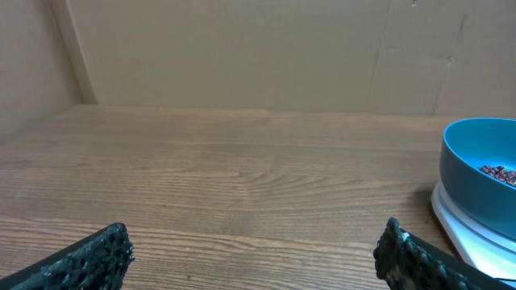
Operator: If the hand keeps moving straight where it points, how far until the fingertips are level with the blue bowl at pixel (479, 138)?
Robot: approx. 23.2 centimetres
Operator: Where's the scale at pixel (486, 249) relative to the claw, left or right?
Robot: right
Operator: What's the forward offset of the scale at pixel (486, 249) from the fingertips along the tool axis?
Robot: approx. 11.6 centimetres
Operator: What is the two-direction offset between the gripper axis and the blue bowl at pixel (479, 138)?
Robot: right 28.2 centimetres / down 6.5 centimetres
